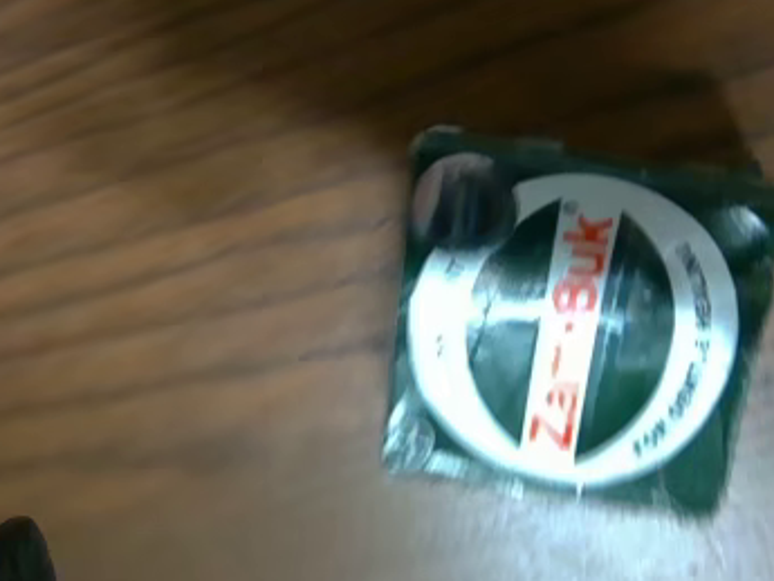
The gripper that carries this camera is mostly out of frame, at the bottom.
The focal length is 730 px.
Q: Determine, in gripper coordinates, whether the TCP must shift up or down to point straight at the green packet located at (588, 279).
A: Up
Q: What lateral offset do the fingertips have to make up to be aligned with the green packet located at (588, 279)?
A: Right by 3.0 centimetres
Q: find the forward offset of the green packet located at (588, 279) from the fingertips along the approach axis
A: Roughly 3.5 centimetres
